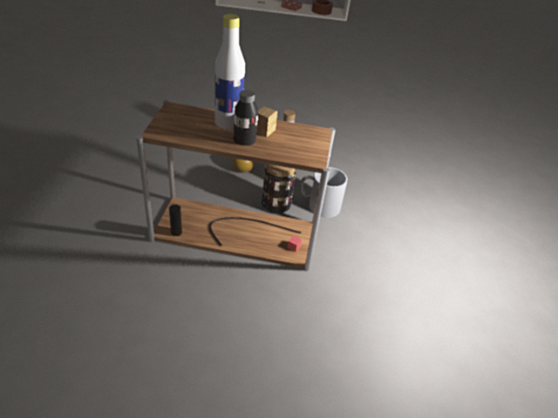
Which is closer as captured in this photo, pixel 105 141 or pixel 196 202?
pixel 196 202

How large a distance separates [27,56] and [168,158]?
3.541ft

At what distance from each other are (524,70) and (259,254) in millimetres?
1773

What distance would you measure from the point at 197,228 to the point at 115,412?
482 mm

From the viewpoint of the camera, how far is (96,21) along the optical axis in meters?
2.179

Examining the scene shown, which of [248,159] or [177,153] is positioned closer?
[248,159]

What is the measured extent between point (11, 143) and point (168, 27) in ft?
3.474

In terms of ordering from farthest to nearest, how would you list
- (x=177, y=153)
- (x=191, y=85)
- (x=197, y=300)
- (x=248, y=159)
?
(x=191, y=85)
(x=177, y=153)
(x=197, y=300)
(x=248, y=159)

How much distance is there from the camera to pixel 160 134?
38.97 inches

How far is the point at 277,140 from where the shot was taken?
1014 millimetres

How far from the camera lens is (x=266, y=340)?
3.239ft

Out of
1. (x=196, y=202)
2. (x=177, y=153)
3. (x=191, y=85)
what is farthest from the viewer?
(x=191, y=85)

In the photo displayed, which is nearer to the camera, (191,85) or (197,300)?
(197,300)

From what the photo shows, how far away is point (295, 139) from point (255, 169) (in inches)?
16.79

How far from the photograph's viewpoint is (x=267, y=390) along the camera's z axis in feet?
2.970

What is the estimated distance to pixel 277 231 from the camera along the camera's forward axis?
48.11 inches

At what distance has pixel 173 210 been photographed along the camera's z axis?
112.4 cm

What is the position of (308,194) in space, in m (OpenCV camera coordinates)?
(0.082, -0.040, 1.319)

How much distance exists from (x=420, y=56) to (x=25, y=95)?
1.685 meters

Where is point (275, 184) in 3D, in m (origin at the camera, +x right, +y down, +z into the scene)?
(-0.010, -0.064, 1.219)

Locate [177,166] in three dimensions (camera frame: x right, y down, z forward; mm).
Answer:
(-303, -126, 1408)

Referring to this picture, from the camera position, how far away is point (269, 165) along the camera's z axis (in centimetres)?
121.4

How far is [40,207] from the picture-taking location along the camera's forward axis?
1.224 metres
